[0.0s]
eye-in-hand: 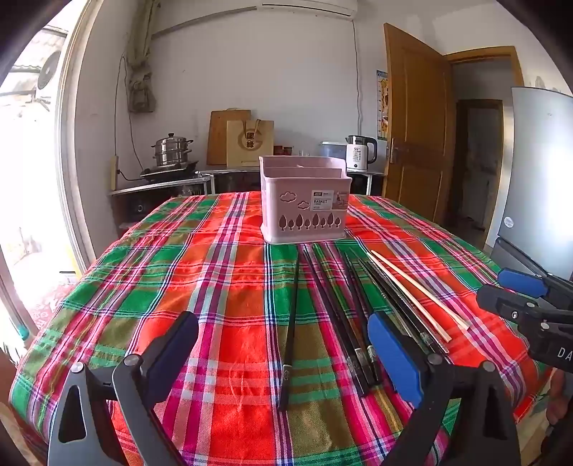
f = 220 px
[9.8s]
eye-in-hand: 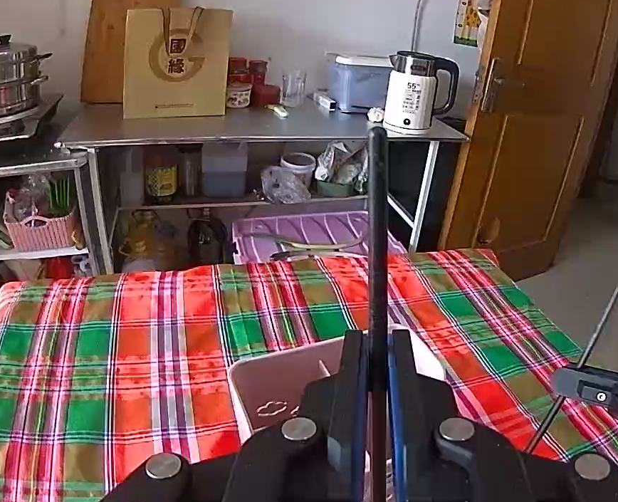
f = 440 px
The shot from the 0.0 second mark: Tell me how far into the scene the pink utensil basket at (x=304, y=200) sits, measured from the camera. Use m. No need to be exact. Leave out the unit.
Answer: 0.34
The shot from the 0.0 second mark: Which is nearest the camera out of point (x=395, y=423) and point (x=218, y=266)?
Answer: point (x=395, y=423)
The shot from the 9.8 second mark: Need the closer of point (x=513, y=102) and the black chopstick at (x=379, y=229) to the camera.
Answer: black chopstick at (x=379, y=229)
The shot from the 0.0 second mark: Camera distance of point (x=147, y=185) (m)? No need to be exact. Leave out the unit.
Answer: 1.12
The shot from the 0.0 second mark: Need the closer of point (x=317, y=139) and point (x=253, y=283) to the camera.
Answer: point (x=253, y=283)
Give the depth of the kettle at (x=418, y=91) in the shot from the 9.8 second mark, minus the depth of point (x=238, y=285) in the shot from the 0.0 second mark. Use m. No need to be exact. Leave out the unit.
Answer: 0.91
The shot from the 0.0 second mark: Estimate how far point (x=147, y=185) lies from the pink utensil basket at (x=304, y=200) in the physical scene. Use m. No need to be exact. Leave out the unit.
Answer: 1.21
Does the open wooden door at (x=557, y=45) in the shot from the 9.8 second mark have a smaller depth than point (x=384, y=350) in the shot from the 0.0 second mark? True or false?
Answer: False
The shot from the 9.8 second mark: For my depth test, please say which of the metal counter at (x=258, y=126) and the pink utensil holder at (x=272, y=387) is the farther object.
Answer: metal counter
